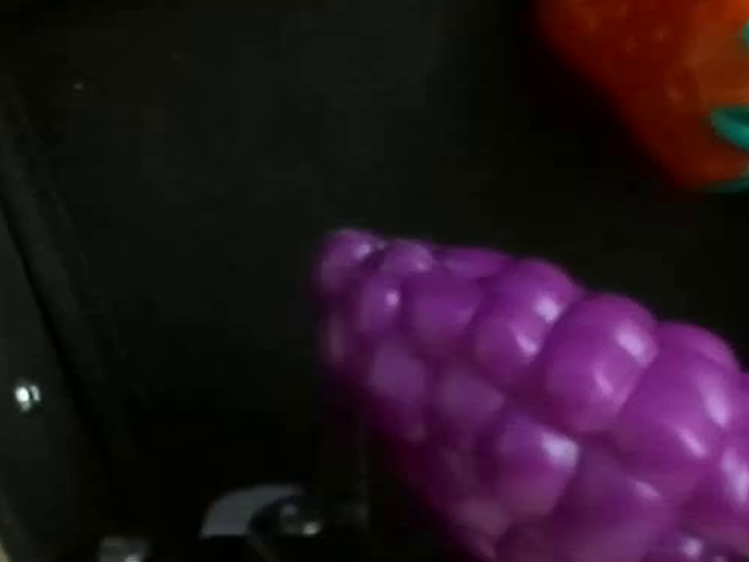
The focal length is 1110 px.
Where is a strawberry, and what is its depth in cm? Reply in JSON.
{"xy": [696, 20], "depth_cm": 17.4}
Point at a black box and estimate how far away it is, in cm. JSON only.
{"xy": [172, 58], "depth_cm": 20.9}
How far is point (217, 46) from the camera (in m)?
0.208
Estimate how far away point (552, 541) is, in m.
0.142
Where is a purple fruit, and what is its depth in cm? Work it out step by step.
Location: (575, 421)
Edge pixels: (481, 556), (593, 293)
Size in the image = sqrt((593 - 481)**2 + (556 - 293)**2) = 286 px
True size ~ 3.8 cm
Depth = focal length * true size / size in the image = 1110 * 3.8 / 286 = 14.7 cm
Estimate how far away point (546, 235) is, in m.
0.217
